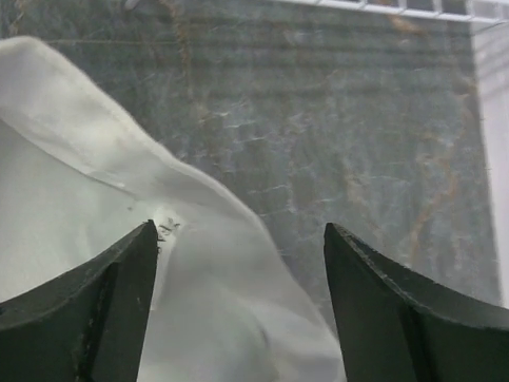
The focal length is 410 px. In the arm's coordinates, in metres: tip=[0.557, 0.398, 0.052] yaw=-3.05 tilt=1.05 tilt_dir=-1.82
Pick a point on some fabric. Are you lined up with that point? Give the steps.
Fabric: pixel (33, 171)
Going straight down, the gripper lands at: (229, 237)
Gap right in the image ≈ -0.066 m
Gap up in the image ≈ 0.024 m
Image right, in the arm's axes = (cos(yaw), sin(yaw)) = (cos(-3.05), sin(-3.05)) = (-0.996, -0.091)
Image up, in the arm's axes = (-sin(yaw), cos(yaw)) = (0.091, -0.996)
Move = gap right * image right + gap up * image up = -0.066 * (-0.996, -0.091) + 0.024 * (0.091, -0.996) = (0.068, -0.018) m
Target = tip + move = (0.557, 0.398) + (0.068, -0.018) = (0.625, 0.380) m
Distance to move = sqrt(0.068^2 + (-0.018)^2) = 0.070 m
Lined up (within 0.02 m)? 0.070 >= 0.02, so no
